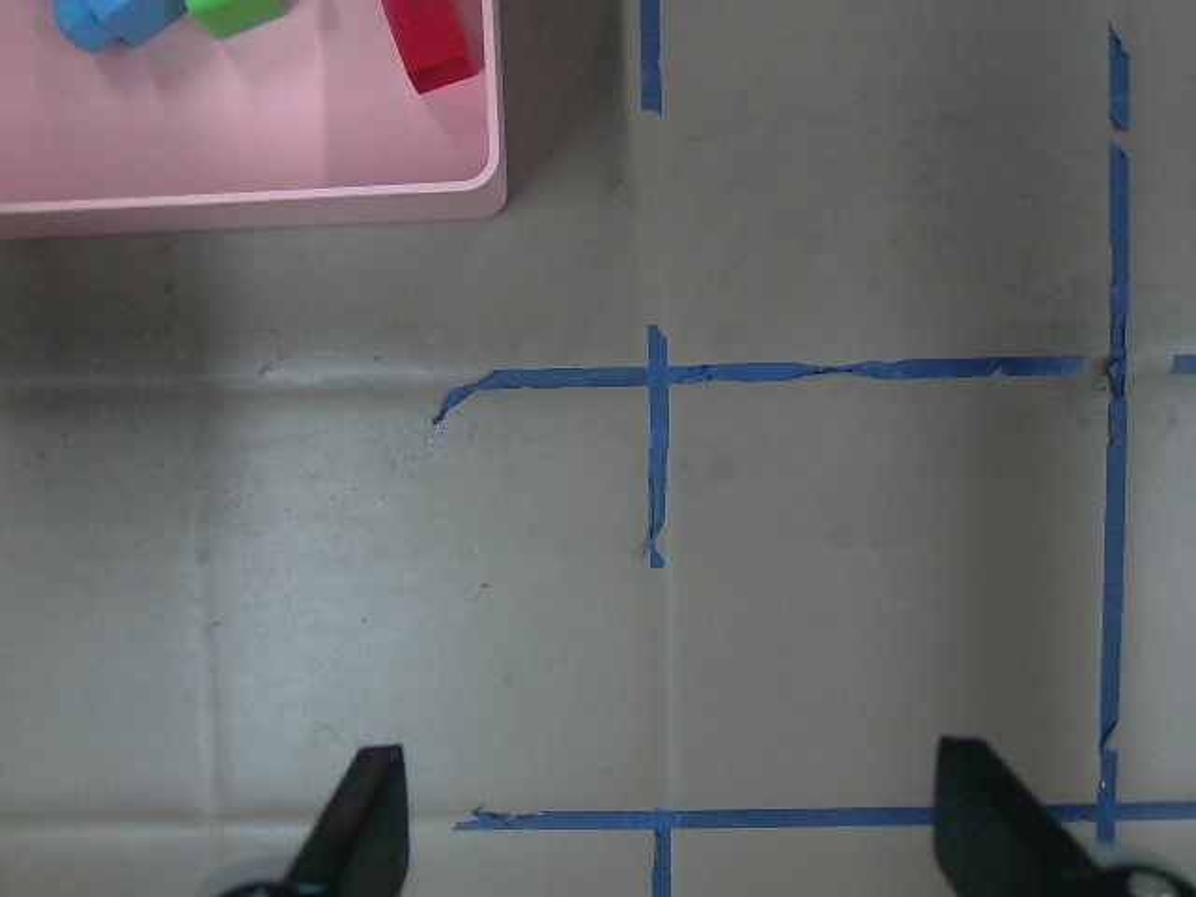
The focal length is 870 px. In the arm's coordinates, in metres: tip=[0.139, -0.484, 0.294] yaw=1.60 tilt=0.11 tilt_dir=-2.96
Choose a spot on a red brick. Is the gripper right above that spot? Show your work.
Red brick: pixel (434, 42)
Where the gripper would land: (637, 556)
Gap right in the picture ≈ -0.091 m
Gap up in the picture ≈ 0.253 m
Picture right, in the arm's axes = (cos(yaw), sin(yaw)) = (cos(1.60), sin(1.60)) = (-0.029, 1.000)
Picture up, in the arm's axes = (-sin(yaw), cos(yaw)) = (-1.000, -0.029)
Move = gap right × picture right + gap up × picture up = -0.091 × (-0.029, 1.000) + 0.253 × (-1.000, -0.029) = (-0.250, -0.098) m
Goal = tip + move = (0.139, -0.484) + (-0.250, -0.098) = (-0.111, -0.582) m
Length of the move = √((-0.250)² + (-0.098)²) = 0.269 m
Lined up (within 0.02 m)? 0.269 ≥ 0.02, so no
